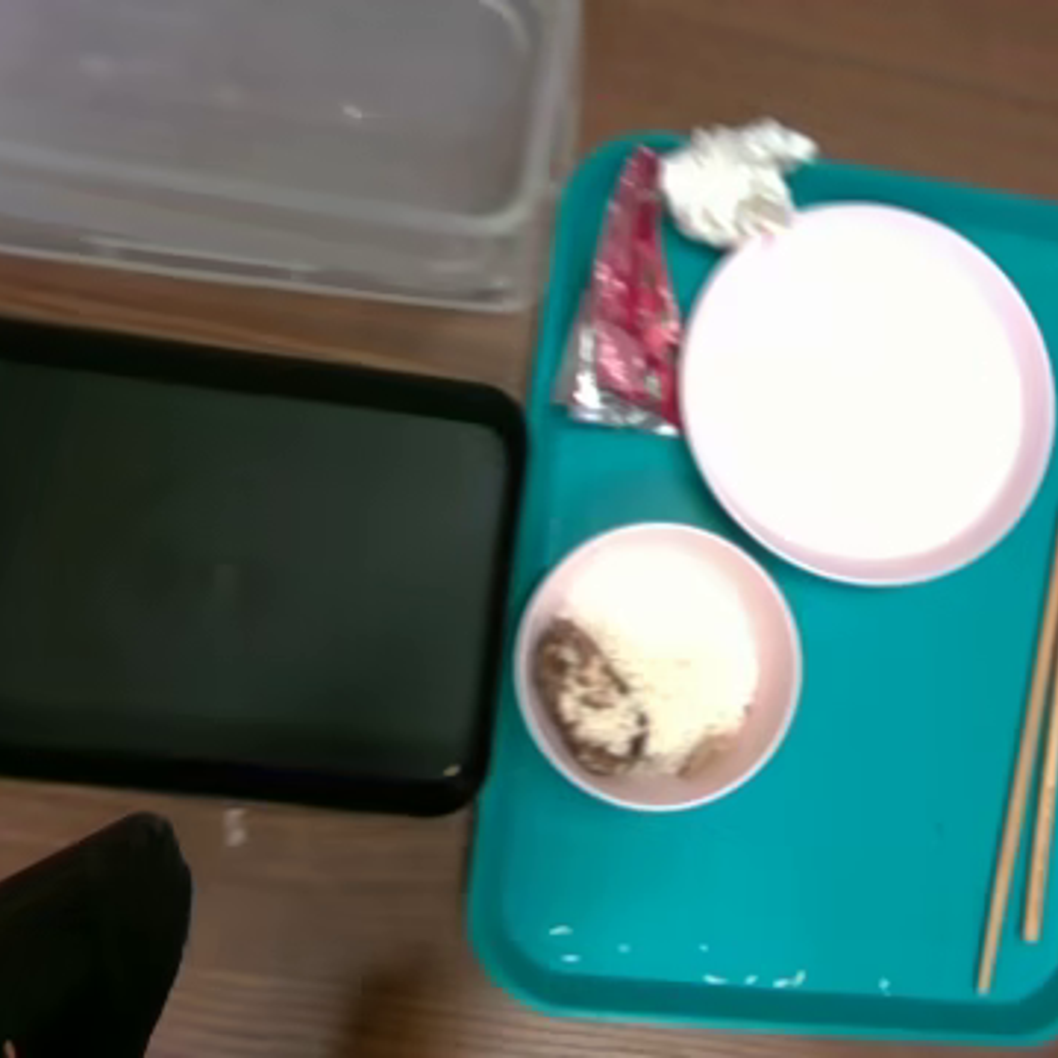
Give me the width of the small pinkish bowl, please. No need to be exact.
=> Close to 12 centimetres.
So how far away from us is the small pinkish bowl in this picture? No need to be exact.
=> It's about 40 centimetres away.
